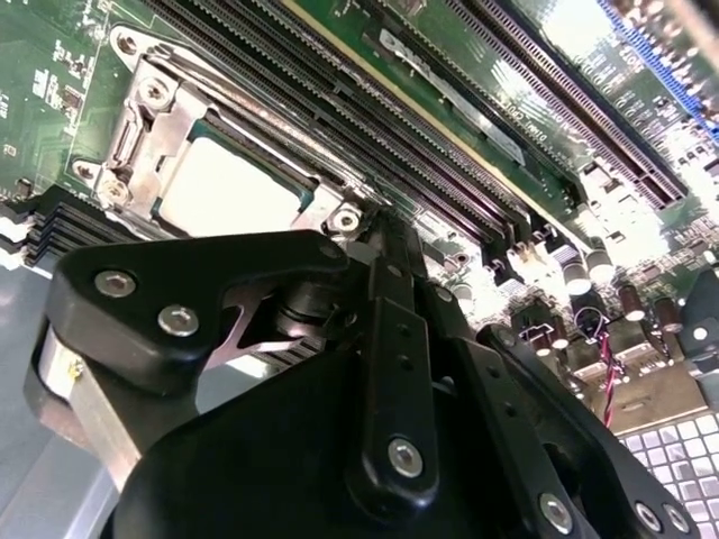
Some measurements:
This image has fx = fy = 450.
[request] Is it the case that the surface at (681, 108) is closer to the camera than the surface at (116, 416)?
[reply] No.
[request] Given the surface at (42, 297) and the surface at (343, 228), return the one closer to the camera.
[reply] The surface at (343, 228).
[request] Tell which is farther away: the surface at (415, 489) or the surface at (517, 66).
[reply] The surface at (517, 66).
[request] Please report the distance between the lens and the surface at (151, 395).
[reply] 7.2 centimetres.
